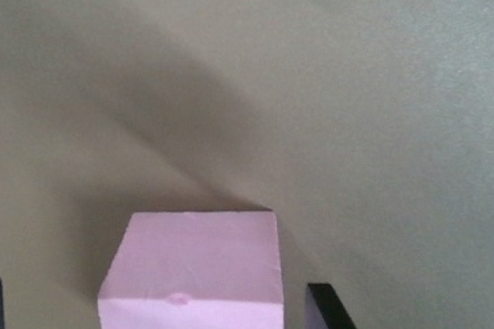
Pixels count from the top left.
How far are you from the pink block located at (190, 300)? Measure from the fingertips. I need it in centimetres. 1.2 cm.
